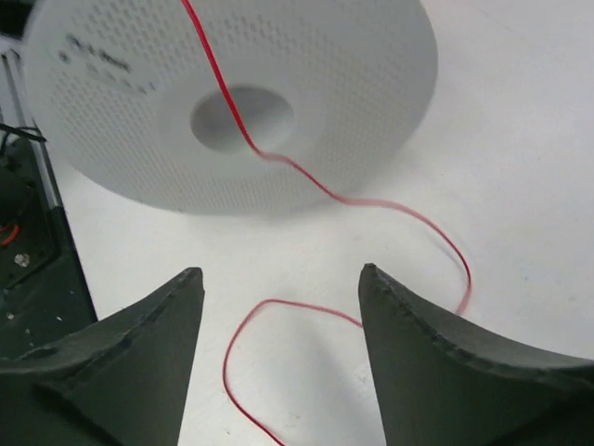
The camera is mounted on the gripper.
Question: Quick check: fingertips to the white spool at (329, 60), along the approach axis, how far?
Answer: ~8.2 cm

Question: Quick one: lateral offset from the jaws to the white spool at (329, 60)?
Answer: right: 2.2 cm

